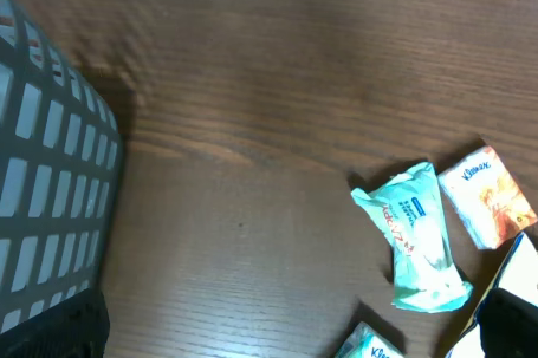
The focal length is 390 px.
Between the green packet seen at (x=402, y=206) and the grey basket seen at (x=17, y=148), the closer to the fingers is the grey basket.
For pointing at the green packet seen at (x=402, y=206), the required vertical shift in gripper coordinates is down.
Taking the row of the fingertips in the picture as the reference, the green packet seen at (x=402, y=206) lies above it.
